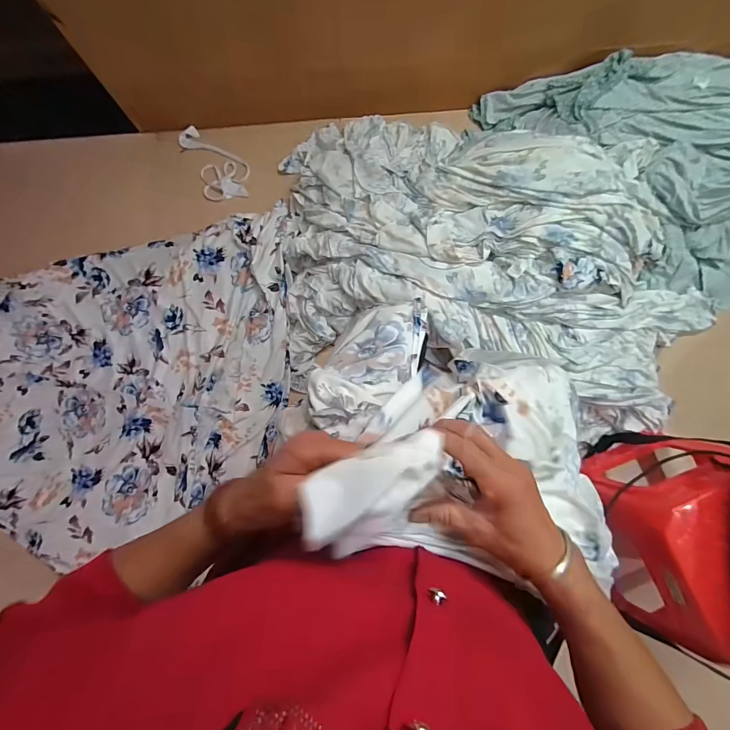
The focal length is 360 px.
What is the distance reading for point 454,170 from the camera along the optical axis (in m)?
0.77

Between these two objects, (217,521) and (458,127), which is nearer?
(217,521)

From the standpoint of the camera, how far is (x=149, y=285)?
90.2 centimetres

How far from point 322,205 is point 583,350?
66.7 cm

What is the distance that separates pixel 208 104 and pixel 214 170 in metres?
0.19

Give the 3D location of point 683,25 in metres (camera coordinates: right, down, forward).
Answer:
(1.108, -1.181, 1.248)

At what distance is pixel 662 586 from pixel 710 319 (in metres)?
0.66

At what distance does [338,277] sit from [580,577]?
675mm

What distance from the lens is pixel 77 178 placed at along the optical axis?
1.11 meters

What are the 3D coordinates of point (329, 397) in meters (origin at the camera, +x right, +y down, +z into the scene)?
(-0.043, 0.040, 0.431)

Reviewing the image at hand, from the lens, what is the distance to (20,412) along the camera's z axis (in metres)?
0.87

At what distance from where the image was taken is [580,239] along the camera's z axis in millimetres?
727

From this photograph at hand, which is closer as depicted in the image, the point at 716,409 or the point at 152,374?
the point at 152,374

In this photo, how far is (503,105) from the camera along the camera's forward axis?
0.95 meters

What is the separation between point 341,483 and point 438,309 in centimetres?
60.6

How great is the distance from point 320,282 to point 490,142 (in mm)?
506

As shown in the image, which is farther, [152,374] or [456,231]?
[152,374]

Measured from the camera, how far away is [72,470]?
849 millimetres

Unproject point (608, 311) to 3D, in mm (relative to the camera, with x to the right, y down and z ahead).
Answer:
(521, -114, 767)

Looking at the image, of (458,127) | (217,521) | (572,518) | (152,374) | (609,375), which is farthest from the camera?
(458,127)

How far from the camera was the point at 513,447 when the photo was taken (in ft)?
1.30

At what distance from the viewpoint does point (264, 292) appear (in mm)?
849

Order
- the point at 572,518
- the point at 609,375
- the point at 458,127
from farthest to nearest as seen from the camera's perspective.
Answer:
the point at 458,127, the point at 609,375, the point at 572,518
